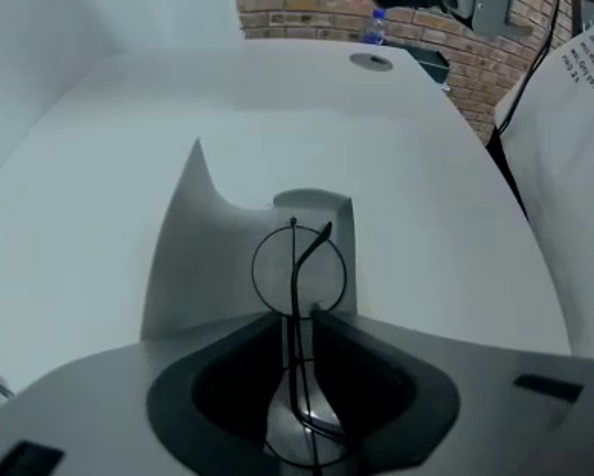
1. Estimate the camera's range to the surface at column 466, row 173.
18.3 cm
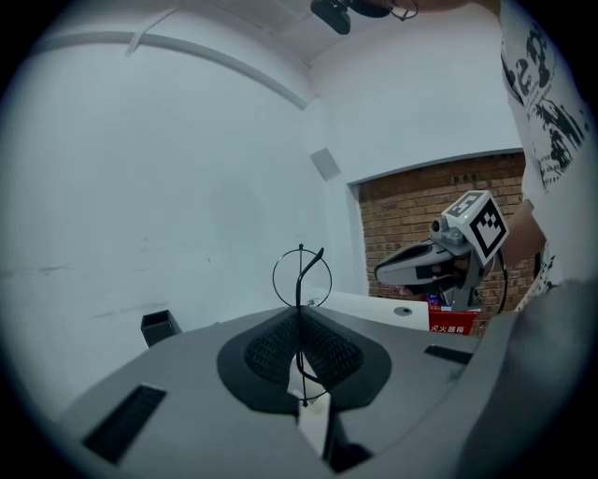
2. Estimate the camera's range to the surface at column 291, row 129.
84.3 cm
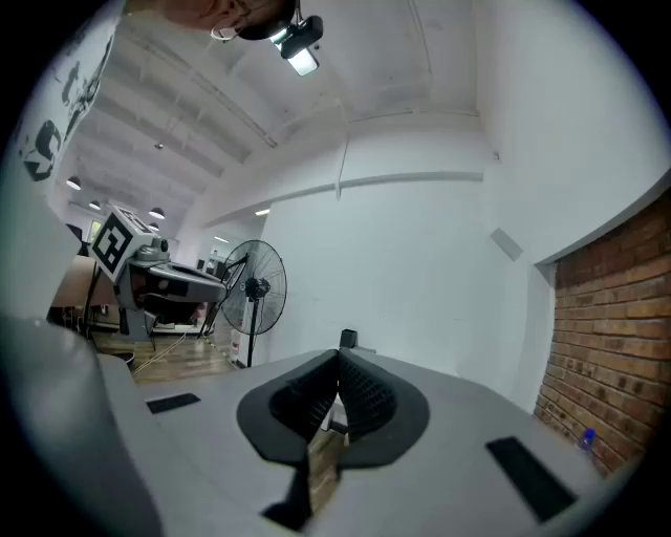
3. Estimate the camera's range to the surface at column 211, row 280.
19.2 cm
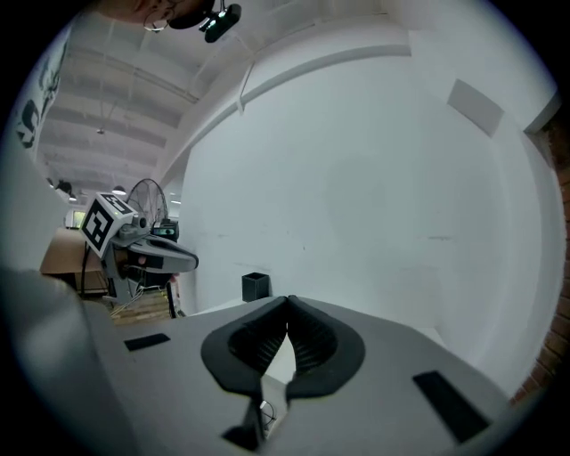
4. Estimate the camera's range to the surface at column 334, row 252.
47.1 cm
